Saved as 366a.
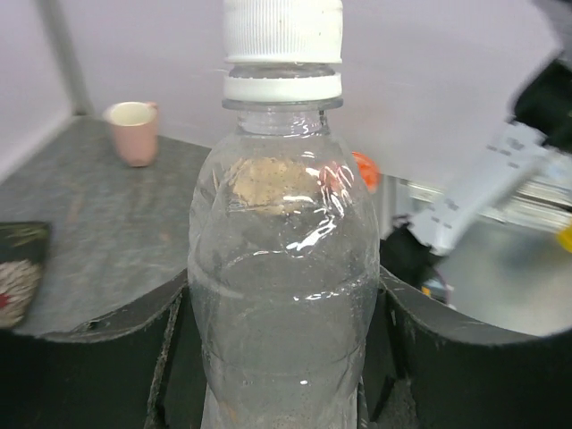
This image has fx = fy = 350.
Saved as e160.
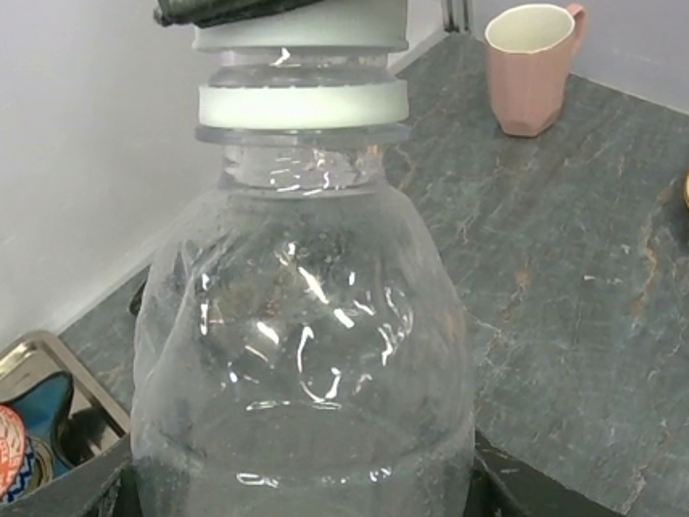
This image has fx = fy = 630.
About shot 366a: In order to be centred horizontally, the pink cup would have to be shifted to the right.
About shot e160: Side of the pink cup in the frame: right.
